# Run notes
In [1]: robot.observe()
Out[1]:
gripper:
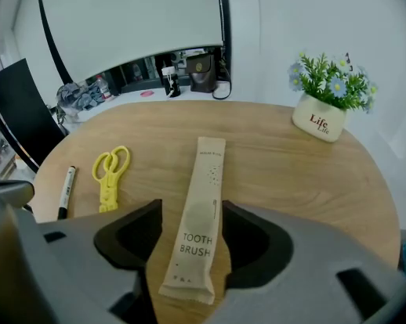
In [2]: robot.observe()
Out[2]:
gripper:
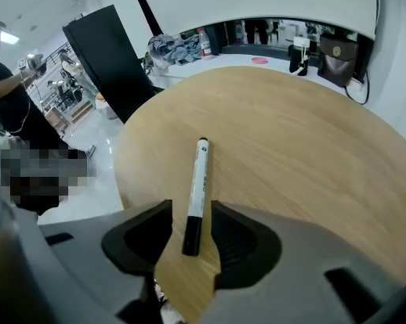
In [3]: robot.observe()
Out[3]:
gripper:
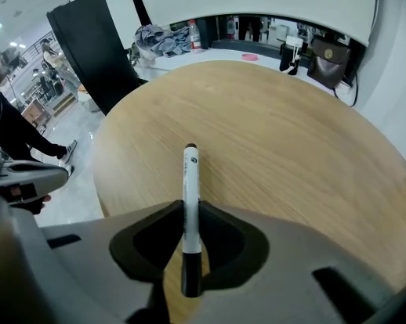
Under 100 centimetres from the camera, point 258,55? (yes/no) yes
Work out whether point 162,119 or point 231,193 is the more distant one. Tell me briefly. Point 162,119.
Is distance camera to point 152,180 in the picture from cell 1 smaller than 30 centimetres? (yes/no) yes
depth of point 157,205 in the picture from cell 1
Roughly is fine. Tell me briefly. About 9 centimetres.
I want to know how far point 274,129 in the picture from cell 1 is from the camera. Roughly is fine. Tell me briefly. About 24 centimetres from the camera.
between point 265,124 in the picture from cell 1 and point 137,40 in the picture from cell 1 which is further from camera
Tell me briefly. Point 137,40 in the picture from cell 1 is more distant.
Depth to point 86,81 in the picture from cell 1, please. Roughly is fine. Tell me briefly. It's roughly 67 centimetres from the lens.
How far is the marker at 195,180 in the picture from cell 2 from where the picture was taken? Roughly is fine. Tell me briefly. Looks like 14 centimetres.
